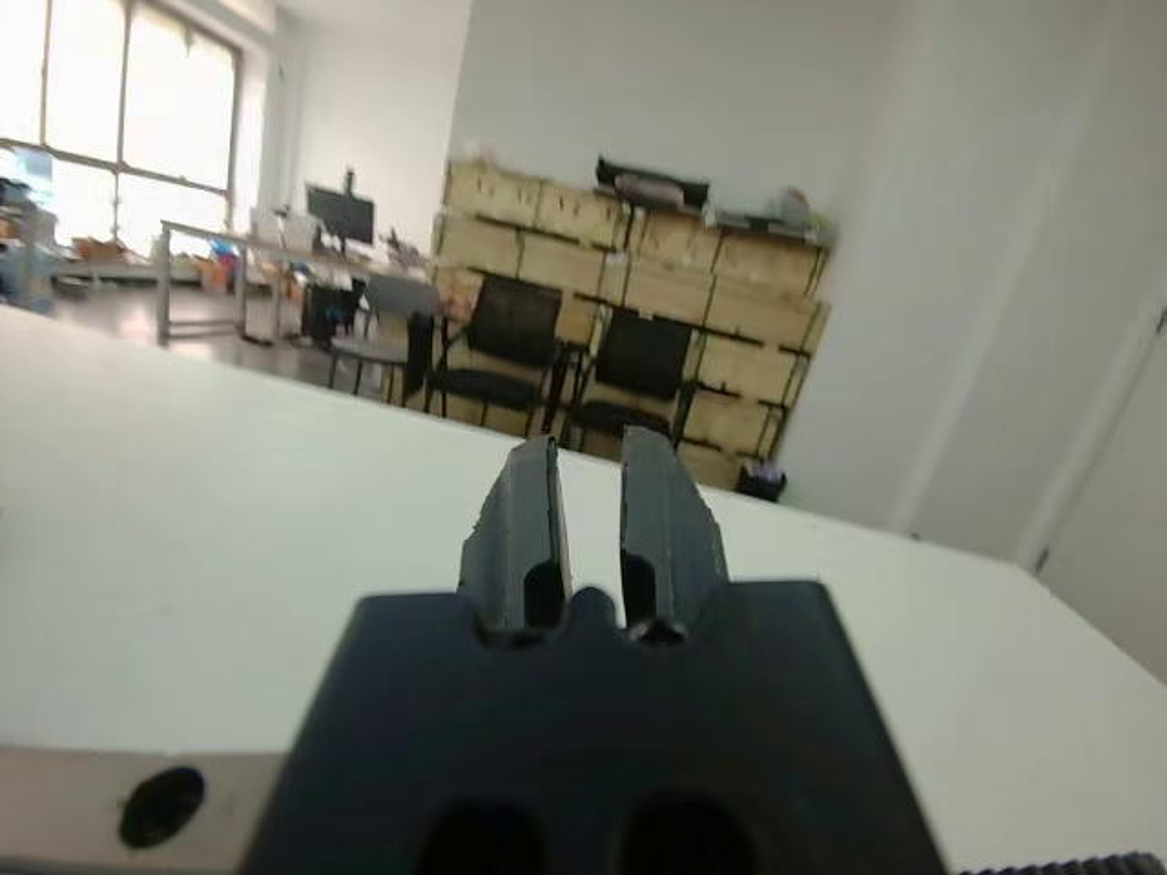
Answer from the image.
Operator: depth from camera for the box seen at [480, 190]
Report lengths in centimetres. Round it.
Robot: approximately 329 cm
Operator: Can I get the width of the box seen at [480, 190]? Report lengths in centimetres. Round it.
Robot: approximately 28 cm
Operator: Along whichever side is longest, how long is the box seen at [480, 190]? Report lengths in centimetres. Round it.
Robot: approximately 59 cm
